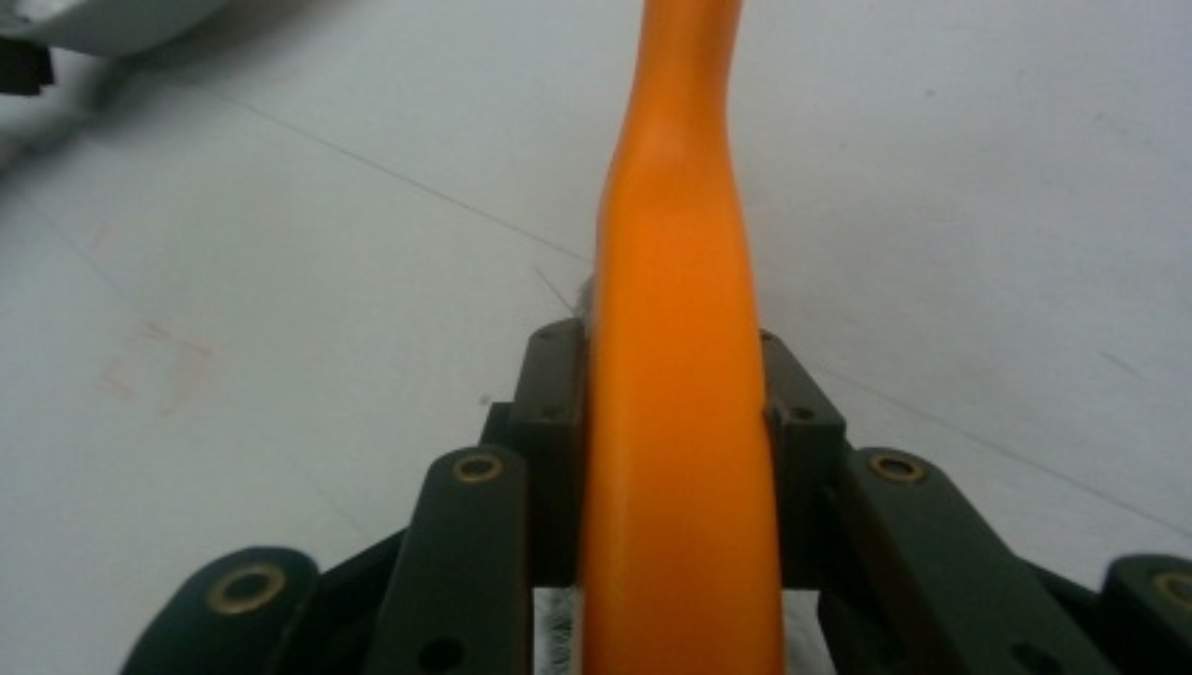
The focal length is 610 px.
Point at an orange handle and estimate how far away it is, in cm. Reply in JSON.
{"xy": [681, 606], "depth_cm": 6.7}
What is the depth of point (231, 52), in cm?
29.3
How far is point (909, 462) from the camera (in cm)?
7.2
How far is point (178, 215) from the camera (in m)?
0.245
